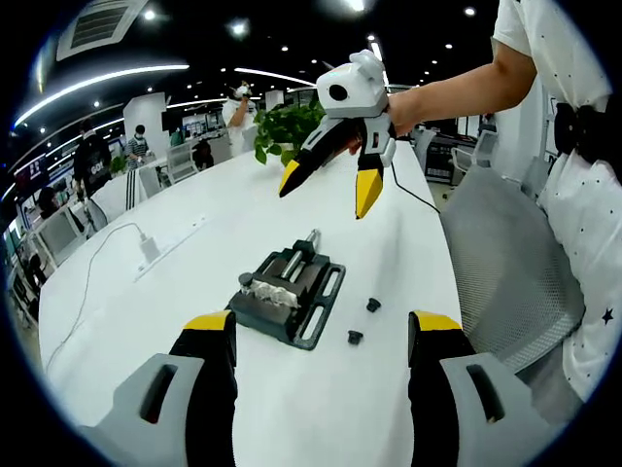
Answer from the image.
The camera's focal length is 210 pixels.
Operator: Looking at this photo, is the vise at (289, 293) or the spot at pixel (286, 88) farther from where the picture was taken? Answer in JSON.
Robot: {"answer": "spot at pixel (286, 88)"}
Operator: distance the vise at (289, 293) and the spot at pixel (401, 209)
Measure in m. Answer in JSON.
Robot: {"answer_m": 0.40}
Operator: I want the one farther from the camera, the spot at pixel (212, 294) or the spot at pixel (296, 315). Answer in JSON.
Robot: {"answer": "spot at pixel (212, 294)"}
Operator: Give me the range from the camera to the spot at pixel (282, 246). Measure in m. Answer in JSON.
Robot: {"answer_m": 0.40}
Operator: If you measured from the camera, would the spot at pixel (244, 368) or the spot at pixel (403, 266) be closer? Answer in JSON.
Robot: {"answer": "spot at pixel (244, 368)"}
